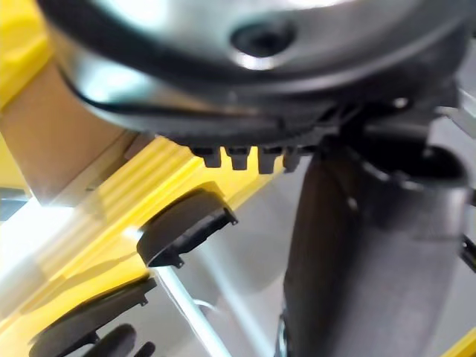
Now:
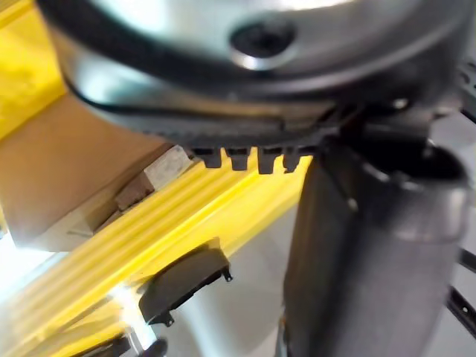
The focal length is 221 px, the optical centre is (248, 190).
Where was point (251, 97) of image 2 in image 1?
on the gripper
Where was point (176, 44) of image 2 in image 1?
moved
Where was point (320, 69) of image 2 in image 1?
on the gripper
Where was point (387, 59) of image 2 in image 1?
on the gripper
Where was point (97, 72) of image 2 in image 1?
on the gripper
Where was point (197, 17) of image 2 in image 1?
moved
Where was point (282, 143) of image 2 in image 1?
on the gripper
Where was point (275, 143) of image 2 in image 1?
on the gripper
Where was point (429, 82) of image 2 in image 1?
on the gripper
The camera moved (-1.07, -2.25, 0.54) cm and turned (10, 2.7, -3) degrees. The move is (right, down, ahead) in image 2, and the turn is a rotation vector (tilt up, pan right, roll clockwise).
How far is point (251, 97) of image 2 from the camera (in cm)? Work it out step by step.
In image 1: it moves with the camera, so can't triangulate
Estimated depth: about 4.6 cm
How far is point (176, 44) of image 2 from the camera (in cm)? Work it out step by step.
In image 1: it moved, so can't triangulate
Estimated depth: about 4.1 cm
